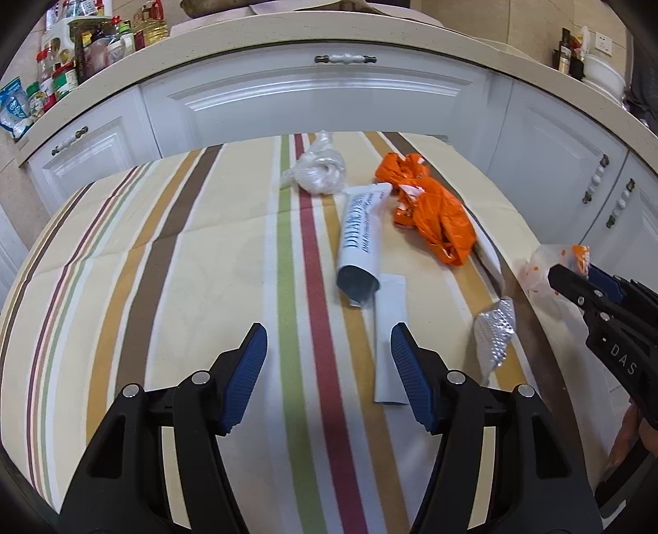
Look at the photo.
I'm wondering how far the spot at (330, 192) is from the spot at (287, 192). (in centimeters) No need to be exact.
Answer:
~4 cm.
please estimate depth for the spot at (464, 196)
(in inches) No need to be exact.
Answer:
~10 in.
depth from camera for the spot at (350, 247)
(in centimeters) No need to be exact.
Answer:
~14 cm.
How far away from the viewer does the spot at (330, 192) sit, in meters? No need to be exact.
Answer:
~0.23 m.
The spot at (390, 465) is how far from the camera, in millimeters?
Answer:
~96 mm.
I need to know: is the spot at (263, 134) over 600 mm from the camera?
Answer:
No.
